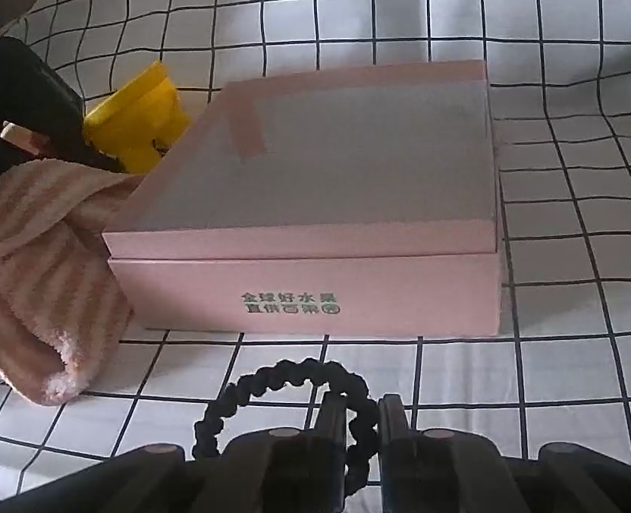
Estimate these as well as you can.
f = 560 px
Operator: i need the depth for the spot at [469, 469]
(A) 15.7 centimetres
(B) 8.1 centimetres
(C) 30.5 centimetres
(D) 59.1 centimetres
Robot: (B) 8.1 centimetres
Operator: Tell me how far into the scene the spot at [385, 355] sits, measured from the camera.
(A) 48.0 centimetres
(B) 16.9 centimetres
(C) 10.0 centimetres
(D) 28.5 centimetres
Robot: (D) 28.5 centimetres
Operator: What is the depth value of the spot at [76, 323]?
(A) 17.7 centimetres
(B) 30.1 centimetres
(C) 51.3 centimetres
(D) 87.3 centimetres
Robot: (B) 30.1 centimetres
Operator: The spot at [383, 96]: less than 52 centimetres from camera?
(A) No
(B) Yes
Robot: (B) Yes
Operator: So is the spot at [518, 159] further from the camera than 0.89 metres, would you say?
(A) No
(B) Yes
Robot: (A) No
